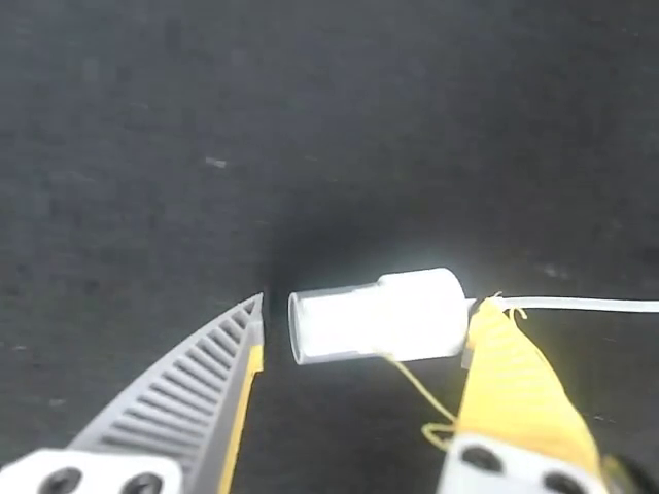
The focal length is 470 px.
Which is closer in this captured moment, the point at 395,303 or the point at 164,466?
the point at 164,466

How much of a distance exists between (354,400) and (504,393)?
0.227 feet

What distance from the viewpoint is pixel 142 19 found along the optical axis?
0.369 ft

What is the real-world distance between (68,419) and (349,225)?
0.350ft

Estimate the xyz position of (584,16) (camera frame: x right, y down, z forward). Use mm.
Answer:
(70, -60, 124)

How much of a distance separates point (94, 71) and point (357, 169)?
7.1 centimetres

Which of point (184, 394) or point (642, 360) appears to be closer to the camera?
point (184, 394)

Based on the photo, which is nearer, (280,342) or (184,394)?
(184,394)

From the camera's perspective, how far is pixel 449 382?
0.153 meters

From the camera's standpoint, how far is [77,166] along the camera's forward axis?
12.3 centimetres

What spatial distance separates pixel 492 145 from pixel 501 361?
60mm

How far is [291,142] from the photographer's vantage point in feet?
0.410

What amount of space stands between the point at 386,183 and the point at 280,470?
10.5cm

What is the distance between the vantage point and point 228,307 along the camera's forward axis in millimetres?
140

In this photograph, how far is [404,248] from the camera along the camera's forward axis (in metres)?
0.137

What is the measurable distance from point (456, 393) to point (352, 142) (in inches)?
3.51

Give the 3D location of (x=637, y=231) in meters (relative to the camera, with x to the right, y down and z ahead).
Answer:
(0.095, -0.003, 0.140)

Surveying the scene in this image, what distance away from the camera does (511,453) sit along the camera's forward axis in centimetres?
7.4

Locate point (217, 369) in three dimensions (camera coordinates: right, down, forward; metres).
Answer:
(-0.022, 0.028, 0.100)

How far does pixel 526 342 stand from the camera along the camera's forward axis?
0.108m

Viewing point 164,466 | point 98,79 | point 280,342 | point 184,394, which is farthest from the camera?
point 280,342

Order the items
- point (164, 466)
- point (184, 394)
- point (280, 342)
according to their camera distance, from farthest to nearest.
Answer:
point (280, 342) > point (184, 394) > point (164, 466)

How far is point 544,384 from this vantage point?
0.094 meters
